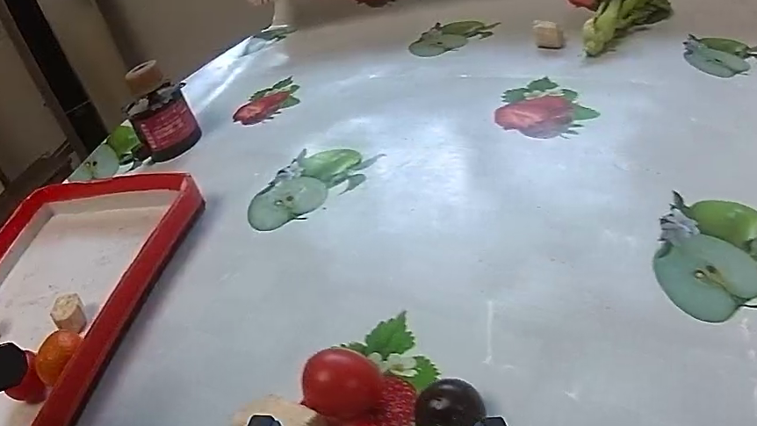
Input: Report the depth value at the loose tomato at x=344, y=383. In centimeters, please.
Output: I'd say 21.9 cm.
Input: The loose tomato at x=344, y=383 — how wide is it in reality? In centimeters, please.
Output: Somewhere near 3.5 cm.
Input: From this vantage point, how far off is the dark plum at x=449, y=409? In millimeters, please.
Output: The dark plum at x=449, y=409 sits about 200 mm away.
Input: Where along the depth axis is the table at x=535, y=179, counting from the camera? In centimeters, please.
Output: It's about 31.1 cm away.
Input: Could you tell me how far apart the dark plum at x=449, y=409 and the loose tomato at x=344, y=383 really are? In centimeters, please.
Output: approx 4.5 cm
